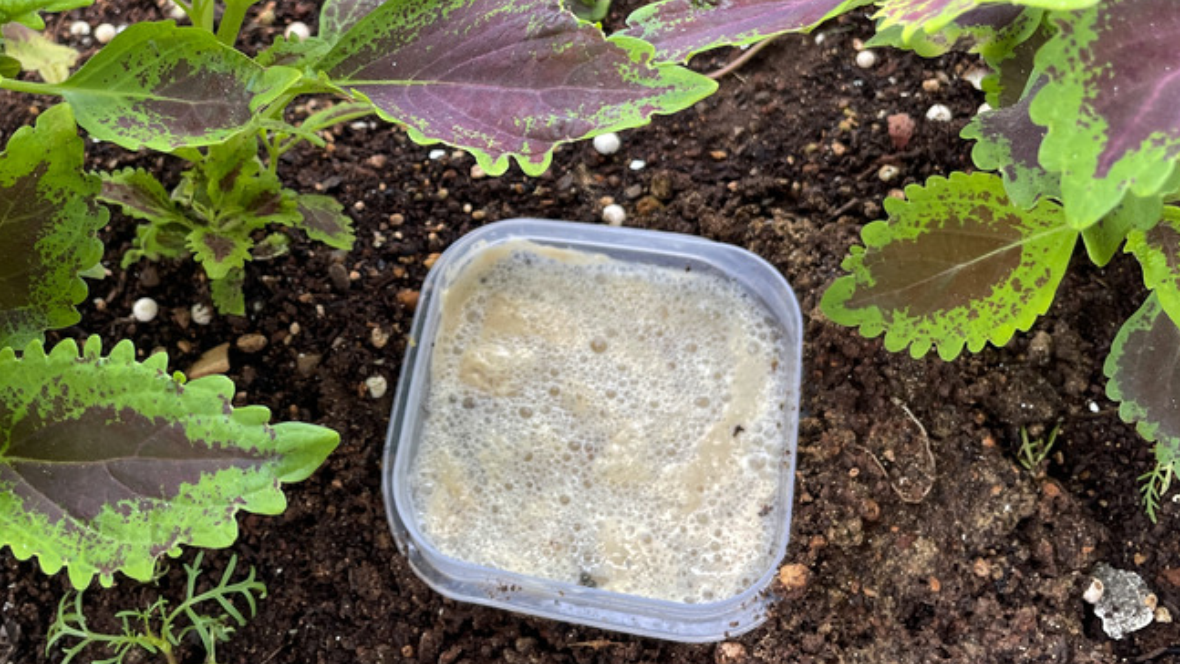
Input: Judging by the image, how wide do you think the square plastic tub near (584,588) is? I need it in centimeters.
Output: 11.9
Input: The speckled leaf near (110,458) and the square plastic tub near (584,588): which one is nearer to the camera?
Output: speckled leaf
